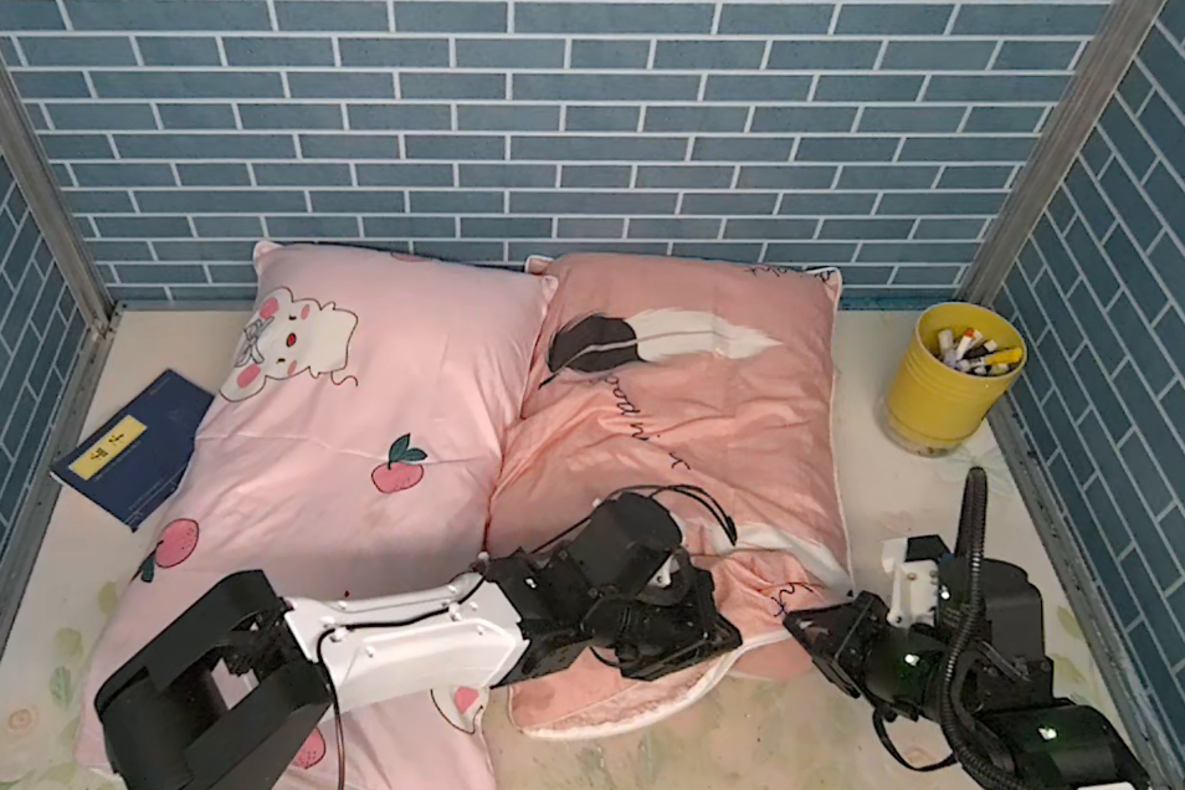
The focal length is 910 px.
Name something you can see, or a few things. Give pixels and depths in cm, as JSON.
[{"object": "yellow pen cup", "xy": [959, 365], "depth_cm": 99.0}]
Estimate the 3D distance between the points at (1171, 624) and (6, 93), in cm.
133.3
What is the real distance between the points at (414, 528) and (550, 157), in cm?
48.0
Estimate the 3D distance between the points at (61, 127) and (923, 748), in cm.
112.9
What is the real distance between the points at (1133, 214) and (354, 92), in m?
0.841
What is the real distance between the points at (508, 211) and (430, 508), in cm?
42.7
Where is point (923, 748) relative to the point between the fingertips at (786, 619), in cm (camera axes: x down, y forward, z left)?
13.5, 5.0, -14.5
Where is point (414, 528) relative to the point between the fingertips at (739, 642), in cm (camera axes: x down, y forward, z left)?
-8.8, 8.5, 29.4
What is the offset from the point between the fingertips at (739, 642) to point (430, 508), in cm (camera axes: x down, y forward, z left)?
-10.4, 11.0, 28.0
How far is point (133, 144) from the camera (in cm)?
107.0
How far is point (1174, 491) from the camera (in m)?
0.902
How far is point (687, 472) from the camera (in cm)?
94.7
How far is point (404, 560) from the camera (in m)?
0.864
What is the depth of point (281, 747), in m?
0.467
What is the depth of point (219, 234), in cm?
118.1
